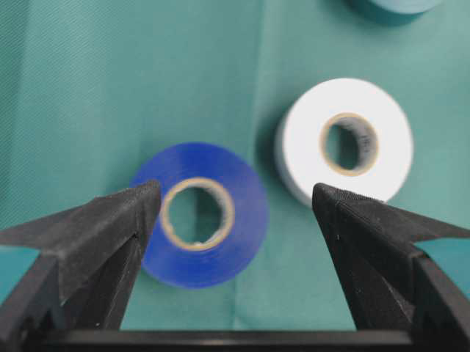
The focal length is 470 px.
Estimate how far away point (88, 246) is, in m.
0.109
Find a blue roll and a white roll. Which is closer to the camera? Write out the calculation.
Blue roll: pixel (178, 263), depth ≈ 22.1 cm
White roll: pixel (349, 103), depth ≈ 25.6 cm
Depths: 22.1 < 25.6
Closer: blue roll
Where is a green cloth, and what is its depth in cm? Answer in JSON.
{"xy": [110, 82], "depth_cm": 24.8}
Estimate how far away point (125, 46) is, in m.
0.253
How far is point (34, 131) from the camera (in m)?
0.235
